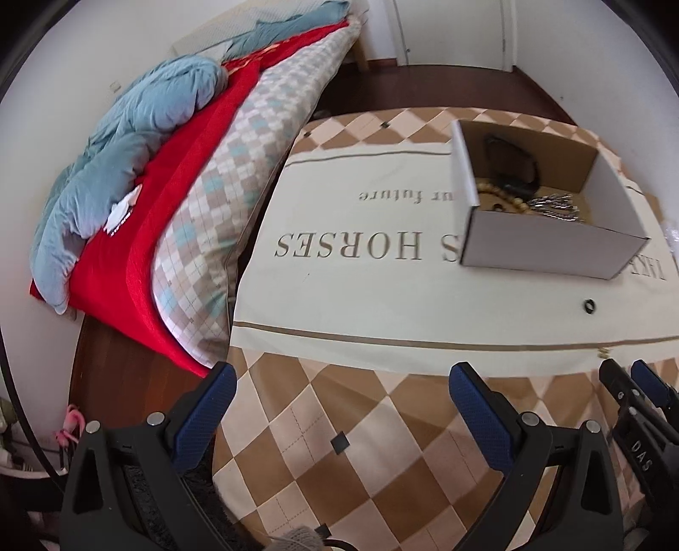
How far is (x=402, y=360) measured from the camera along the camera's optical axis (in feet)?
0.608

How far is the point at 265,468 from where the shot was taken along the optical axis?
170 millimetres

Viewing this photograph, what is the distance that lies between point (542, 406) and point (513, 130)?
0.803 ft

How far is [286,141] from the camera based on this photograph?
0.433 metres

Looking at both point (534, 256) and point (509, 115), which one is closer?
point (534, 256)

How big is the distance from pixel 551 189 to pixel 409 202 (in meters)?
0.178

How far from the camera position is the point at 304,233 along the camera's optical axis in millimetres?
263

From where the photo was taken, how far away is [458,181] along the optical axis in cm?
19.1

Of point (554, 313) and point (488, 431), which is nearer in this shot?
point (488, 431)

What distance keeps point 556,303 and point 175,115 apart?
78.5cm

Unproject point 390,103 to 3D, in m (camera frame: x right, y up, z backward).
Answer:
(0.270, 1.025, -1.164)

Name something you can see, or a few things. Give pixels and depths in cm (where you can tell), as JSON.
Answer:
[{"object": "bead bracelet", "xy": [519, 203]}, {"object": "silver chain", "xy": [556, 208]}, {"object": "dark band", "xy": [509, 165]}, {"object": "white cardboard box", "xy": [548, 250], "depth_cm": 15.4}]

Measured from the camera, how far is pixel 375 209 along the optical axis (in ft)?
0.832

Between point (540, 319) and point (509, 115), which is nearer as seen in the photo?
point (540, 319)

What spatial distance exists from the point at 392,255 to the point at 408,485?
7.44 inches

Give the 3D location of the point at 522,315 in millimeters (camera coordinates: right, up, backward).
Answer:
(145, -22, -172)

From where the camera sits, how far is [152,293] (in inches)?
10.75

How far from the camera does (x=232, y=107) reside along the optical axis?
422 mm
